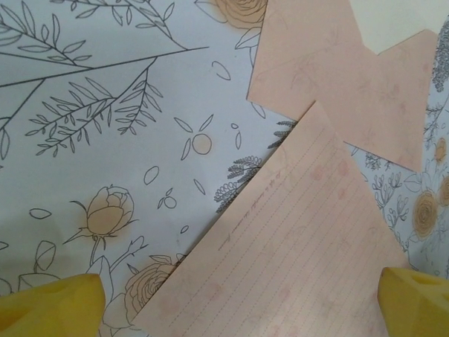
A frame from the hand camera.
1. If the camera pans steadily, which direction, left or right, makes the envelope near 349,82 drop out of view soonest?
left
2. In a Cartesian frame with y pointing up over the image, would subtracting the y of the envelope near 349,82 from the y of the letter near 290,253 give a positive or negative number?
negative
